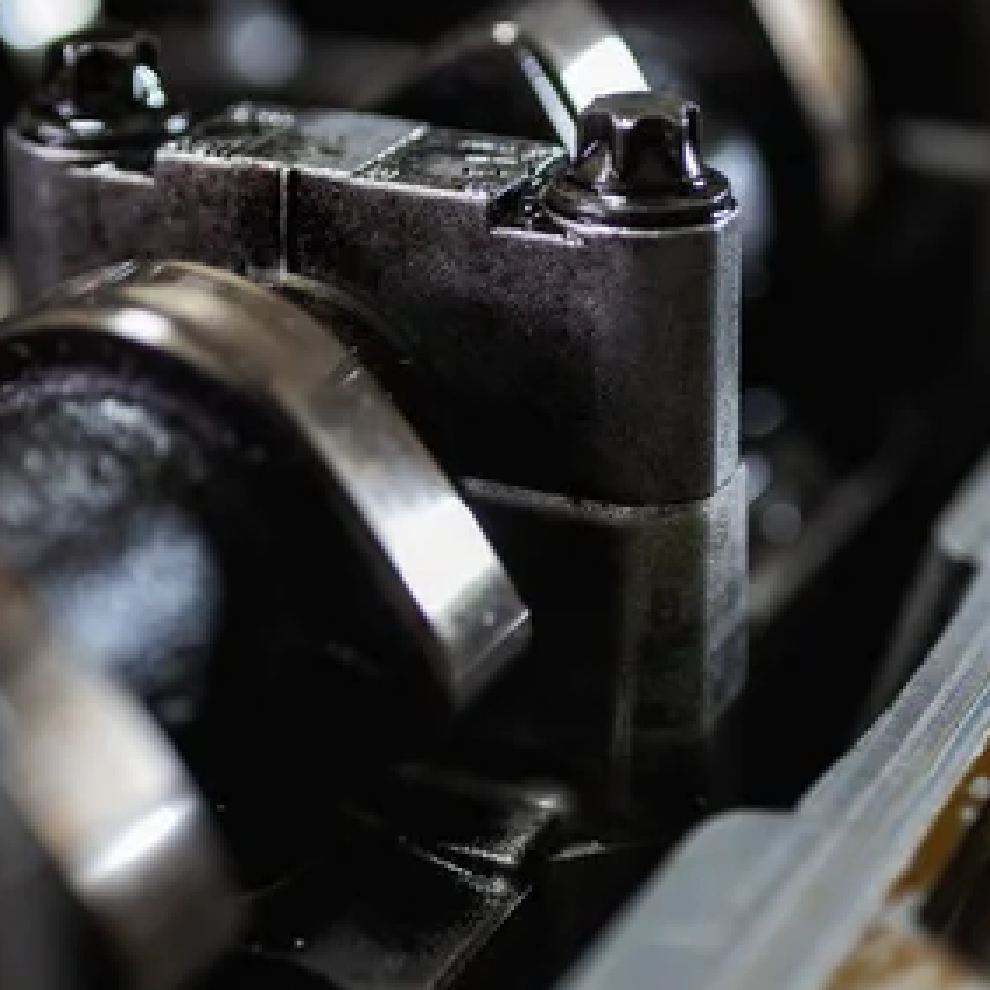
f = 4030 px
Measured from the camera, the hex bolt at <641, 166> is 13 inches away.
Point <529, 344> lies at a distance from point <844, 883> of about 2 inches.
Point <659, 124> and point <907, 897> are 3 inches apart.
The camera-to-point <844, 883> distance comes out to 12 inches.
